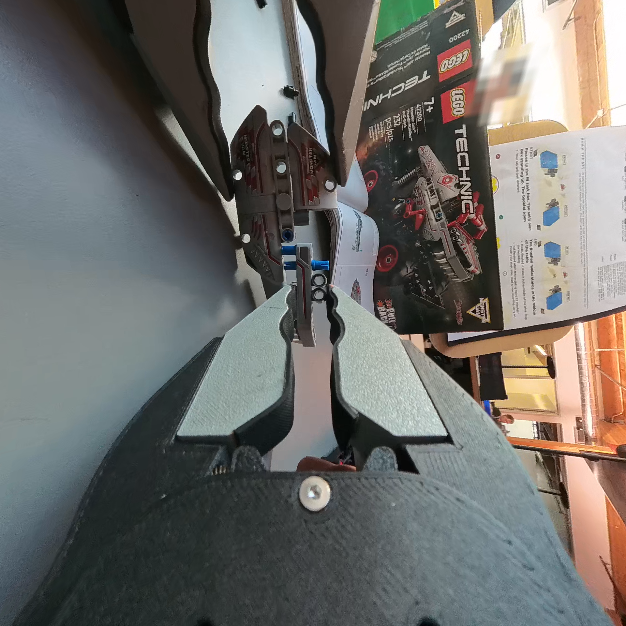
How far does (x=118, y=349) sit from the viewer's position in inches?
3.74

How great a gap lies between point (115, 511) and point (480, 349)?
0.497 meters

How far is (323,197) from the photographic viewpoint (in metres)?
0.134

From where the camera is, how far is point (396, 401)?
72 millimetres

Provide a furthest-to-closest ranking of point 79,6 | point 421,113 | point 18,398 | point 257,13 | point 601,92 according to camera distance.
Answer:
point 601,92
point 421,113
point 257,13
point 79,6
point 18,398

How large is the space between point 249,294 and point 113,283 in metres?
0.069

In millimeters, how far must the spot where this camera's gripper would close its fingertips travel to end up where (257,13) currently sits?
202

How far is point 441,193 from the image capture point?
0.947ft

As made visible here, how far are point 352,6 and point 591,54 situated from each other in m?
7.452

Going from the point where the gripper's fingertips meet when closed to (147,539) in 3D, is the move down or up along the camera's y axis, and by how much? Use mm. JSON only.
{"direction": "down", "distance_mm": 52}

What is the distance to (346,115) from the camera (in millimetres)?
112

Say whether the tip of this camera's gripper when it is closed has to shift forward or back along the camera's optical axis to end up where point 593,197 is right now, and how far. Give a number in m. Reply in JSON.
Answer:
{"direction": "forward", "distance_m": 0.252}

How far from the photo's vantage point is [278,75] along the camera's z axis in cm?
20.1

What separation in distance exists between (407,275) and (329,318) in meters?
0.226

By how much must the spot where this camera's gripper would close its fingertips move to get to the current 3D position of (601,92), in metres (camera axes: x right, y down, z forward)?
(4.688, -3.575, 4.121)

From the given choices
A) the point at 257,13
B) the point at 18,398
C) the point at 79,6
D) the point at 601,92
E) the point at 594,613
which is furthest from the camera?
the point at 601,92

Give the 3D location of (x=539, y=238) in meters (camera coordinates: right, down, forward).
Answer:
(0.350, -0.115, 0.407)

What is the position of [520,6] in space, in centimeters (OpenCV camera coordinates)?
(368.5, -545.4, 467.1)

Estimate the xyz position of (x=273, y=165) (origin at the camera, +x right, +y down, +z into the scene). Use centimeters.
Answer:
(-1.9, -7.2, 12.9)

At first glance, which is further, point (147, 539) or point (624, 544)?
point (624, 544)

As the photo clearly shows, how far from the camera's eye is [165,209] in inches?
4.50

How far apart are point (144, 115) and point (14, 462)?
13.0 centimetres

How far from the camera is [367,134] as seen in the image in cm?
31.7

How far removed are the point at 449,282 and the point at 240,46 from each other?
10.92 inches

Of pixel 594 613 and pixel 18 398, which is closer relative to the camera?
pixel 594 613

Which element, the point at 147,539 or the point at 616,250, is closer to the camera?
the point at 147,539

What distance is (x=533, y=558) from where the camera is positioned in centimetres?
4.5
